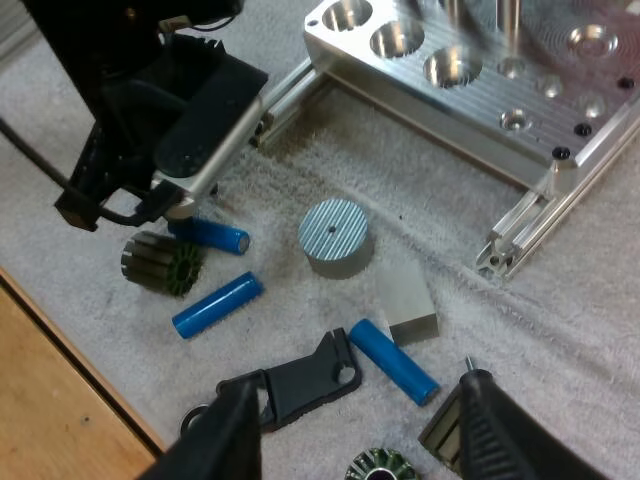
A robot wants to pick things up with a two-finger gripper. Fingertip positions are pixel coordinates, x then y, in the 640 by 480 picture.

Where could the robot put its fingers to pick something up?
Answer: [[209, 287], [232, 329]]

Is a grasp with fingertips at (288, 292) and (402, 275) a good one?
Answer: No

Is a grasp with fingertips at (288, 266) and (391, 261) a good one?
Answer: Yes

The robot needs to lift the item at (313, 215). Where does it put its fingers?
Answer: [[293, 263], [384, 224]]

